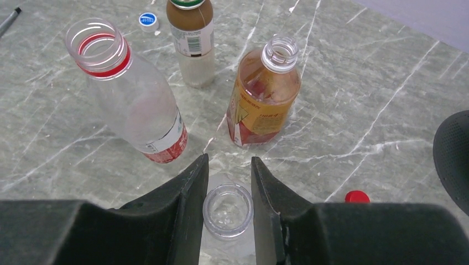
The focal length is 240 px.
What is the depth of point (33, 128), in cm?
33.9
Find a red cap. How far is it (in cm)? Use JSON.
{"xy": [354, 196], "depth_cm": 33.6}
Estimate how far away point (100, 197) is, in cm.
31.5
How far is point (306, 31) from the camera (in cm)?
43.9
